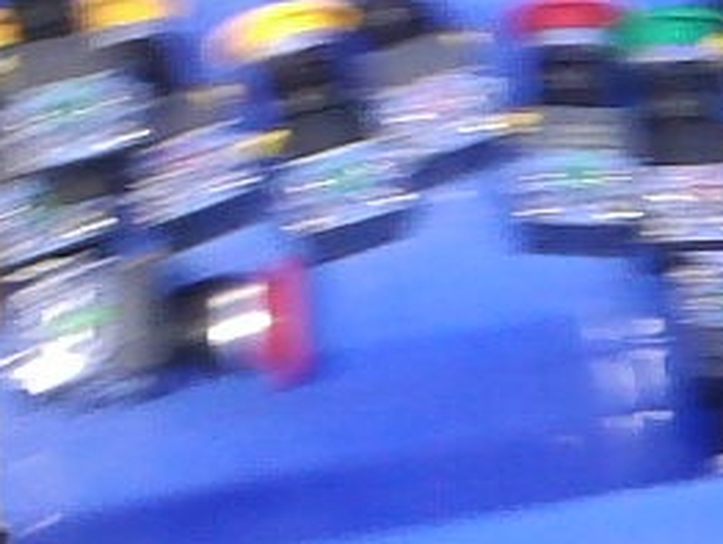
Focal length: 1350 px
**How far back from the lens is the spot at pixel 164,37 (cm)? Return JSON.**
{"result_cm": 40.2}

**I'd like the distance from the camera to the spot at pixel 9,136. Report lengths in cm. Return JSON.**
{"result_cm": 36.2}

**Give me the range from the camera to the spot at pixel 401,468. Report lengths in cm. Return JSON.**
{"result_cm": 39.1}

